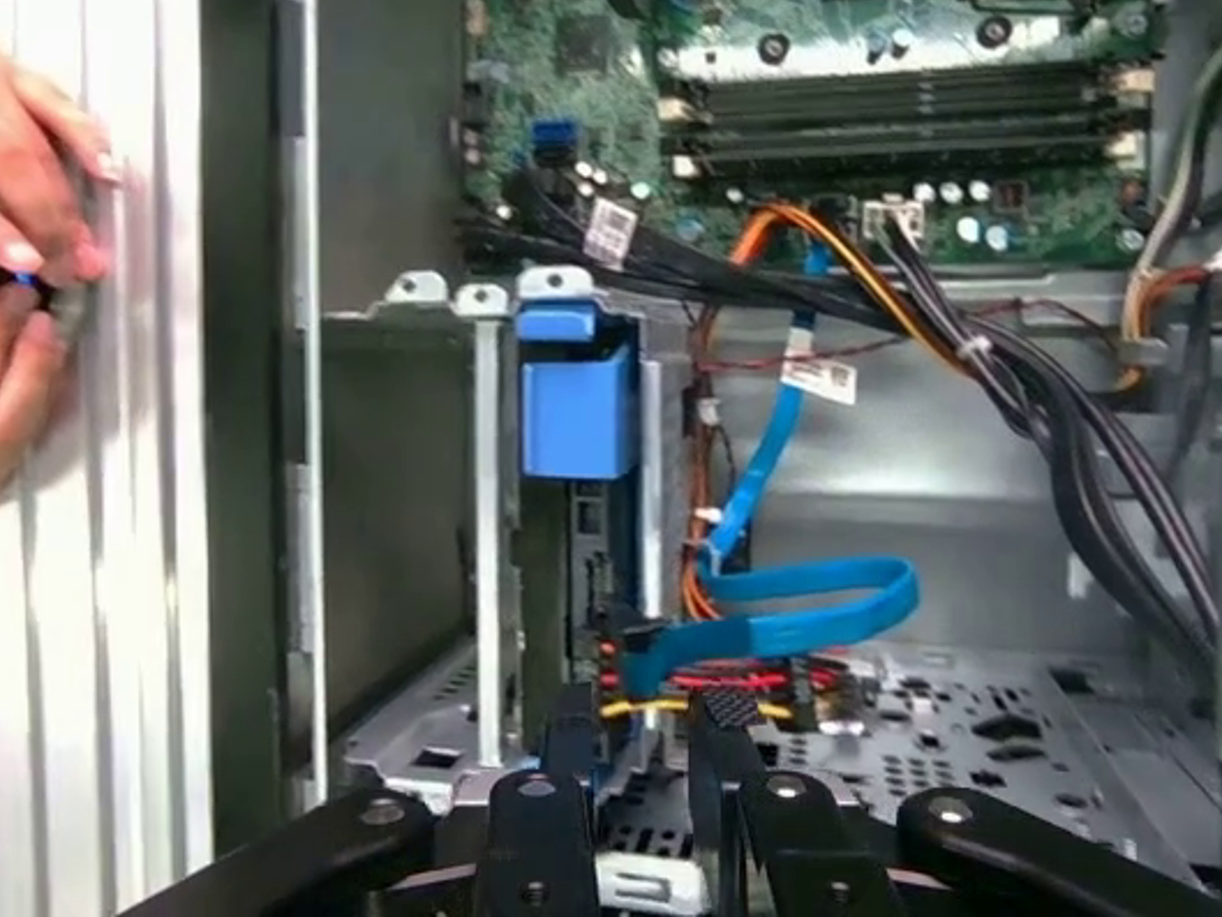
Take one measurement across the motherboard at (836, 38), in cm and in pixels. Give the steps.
True size ≈ 24.9 cm
Endpoints: (467, 38), (1163, 38)
Size in pixels = 1163 - 467 = 696 px
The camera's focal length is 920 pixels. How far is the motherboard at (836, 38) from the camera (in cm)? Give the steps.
Distance = focal length * true size / size in pixels = 920 * 24.9 / 696 = 32.9 cm
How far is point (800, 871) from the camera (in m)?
0.093
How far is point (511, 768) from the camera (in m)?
0.218
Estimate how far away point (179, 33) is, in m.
0.417
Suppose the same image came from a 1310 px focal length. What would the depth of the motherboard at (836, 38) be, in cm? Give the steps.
Distance = focal length * true size / size in pixels = 1310 * 24.9 / 696 = 46.9 cm
